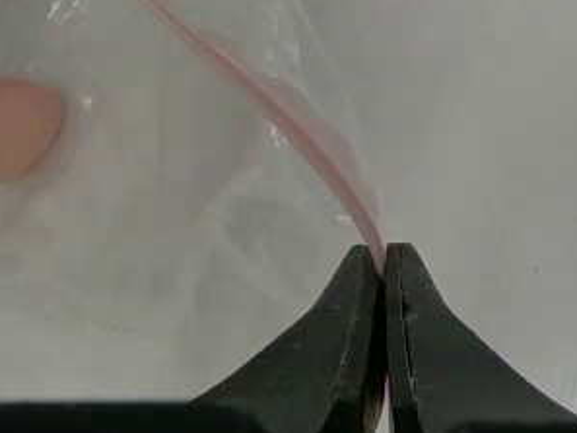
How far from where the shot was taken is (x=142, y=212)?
0.36m

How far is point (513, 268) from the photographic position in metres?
0.34

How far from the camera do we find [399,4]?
0.37m

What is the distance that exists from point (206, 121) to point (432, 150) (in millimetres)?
106

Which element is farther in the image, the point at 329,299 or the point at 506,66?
the point at 506,66

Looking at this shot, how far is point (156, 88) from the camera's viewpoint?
1.200 feet

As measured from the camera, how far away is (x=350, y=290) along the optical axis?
116 mm

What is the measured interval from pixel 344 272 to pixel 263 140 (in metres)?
0.24

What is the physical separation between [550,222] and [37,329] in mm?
241

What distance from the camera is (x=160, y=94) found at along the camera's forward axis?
1.199 feet

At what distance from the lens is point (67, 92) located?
1.222 ft

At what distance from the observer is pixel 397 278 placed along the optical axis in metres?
0.12

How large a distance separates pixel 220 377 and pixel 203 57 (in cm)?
14.8

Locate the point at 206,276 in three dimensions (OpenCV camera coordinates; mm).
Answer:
(-36, 27, 359)

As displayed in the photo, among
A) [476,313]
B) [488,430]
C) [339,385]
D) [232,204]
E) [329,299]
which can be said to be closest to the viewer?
[488,430]

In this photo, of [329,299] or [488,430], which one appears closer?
[488,430]

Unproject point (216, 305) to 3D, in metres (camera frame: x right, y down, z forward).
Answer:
(-0.031, 0.040, 0.358)
